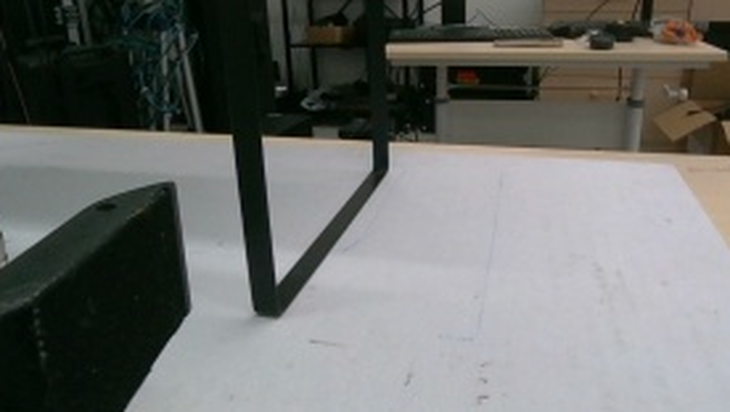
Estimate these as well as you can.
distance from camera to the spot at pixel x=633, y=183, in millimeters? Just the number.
381
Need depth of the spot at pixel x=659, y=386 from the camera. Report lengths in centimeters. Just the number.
19.9
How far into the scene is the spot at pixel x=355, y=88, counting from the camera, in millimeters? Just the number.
3340
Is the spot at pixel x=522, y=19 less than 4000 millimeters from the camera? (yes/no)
yes
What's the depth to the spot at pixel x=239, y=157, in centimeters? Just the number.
22.4
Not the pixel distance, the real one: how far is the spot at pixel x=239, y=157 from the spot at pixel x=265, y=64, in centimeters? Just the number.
251.0
